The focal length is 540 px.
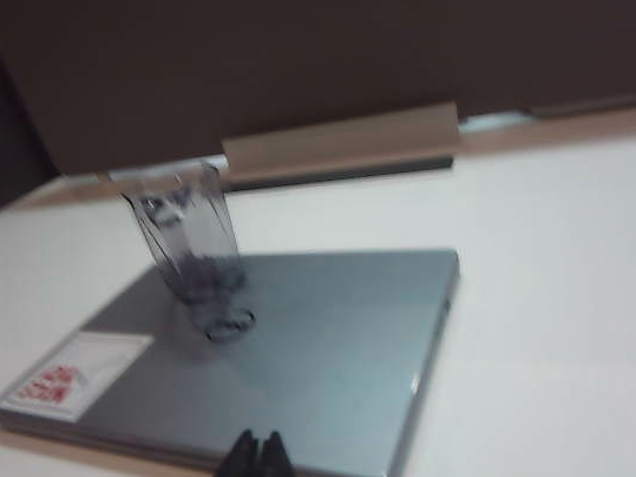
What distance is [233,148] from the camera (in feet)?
2.841

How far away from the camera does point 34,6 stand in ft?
2.852

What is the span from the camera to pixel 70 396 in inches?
15.74

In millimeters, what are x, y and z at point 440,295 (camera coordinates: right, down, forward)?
(89, 42, 392)

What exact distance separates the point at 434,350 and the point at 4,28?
36.60 inches

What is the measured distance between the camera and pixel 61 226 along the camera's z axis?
2.861 feet

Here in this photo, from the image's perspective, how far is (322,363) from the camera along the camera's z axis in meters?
0.358

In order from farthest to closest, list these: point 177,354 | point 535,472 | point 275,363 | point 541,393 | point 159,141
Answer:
point 159,141, point 177,354, point 275,363, point 541,393, point 535,472

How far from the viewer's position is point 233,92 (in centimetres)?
84.8

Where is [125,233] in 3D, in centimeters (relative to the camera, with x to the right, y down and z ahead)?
(-27.3, -0.8, 76.1)

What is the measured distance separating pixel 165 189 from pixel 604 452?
0.342 m

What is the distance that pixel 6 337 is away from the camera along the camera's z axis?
0.564 metres

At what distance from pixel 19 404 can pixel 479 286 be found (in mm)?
367

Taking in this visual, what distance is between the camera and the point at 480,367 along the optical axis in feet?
1.135

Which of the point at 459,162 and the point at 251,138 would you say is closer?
the point at 459,162

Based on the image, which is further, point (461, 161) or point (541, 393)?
point (461, 161)

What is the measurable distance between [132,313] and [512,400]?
33.5 centimetres

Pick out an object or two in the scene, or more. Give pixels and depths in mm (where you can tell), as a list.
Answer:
- water cup (190, 246)
- laptop (318, 354): 367 mm
